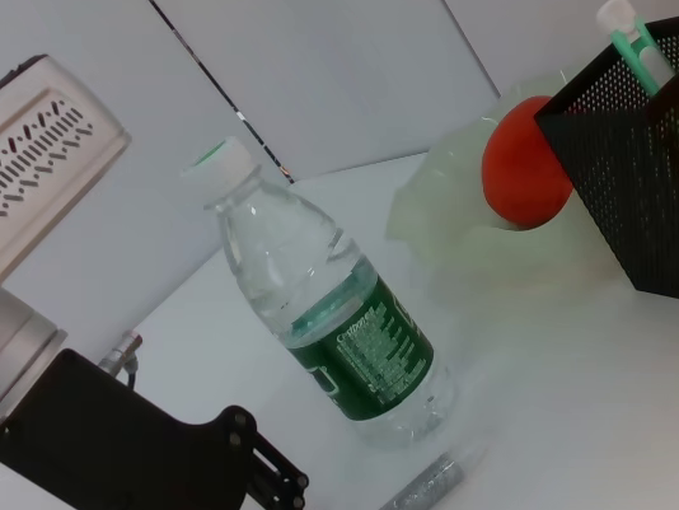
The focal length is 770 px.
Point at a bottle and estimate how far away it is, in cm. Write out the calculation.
Position in the image: (307, 277)
Edges: (206, 154), (428, 432)
Size in the image = √((428 − 206)² + (432 − 154)²) = 356 px
Actual size ≈ 17.7 cm
Depth = focal length × actual size / size in the image = 770 × 17.7 / 356 = 38.3 cm
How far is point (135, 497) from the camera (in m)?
0.272
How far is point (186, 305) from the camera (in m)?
0.828
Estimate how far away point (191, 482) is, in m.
0.286
